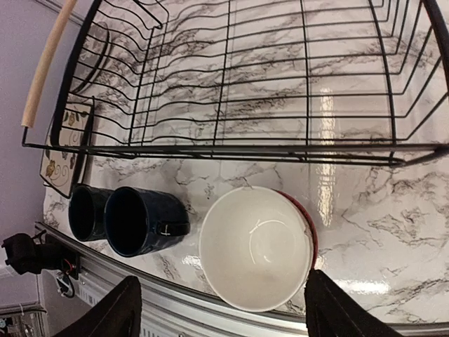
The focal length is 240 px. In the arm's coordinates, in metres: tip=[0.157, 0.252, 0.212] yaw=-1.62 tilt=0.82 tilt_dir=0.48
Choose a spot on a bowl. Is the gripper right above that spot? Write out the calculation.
Bowl: at (256, 238)
Spot straight below the gripper: (299, 244)
Error right in the picture ≈ -0.052 m
Error up in the picture ≈ 0.008 m
Picture right, in the arm's axes = (cos(yaw), sin(yaw)) = (cos(-1.62), sin(-1.62)) = (-0.049, -0.999)
Picture up, in the arm's axes = (-sin(yaw), cos(yaw)) = (0.999, -0.049)
Move = error right · picture right + error up · picture up = -0.052 · (-0.049, -0.999) + 0.008 · (0.999, -0.049) = (0.011, 0.052) m
Target = tip + move = (0.157, 0.252) + (0.011, 0.052) = (0.168, 0.304) m
Distance to move = √(0.011² + 0.052²) = 0.053 m
Lined up (within 0.02 m)? 0.053 ≥ 0.02, so no
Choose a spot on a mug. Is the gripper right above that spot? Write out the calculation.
Mug: at (137, 217)
Spot straight below the gripper: (299, 244)
Error right in the picture ≈ -0.219 m
Error up in the picture ≈ 0.035 m
Picture right, in the arm's axes = (cos(yaw), sin(yaw)) = (cos(-1.62), sin(-1.62)) = (-0.049, -0.999)
Picture up, in the arm's axes = (-sin(yaw), cos(yaw)) = (0.999, -0.049)
Move = error right · picture right + error up · picture up = -0.219 · (-0.049, -0.999) + 0.035 · (0.999, -0.049) = (0.046, 0.217) m
Target = tip + move = (0.157, 0.252) + (0.046, 0.217) = (0.203, 0.469) m
Distance to move = √(0.046² + 0.217²) = 0.222 m
Lined up (within 0.02 m)? 0.222 ≥ 0.02, so no
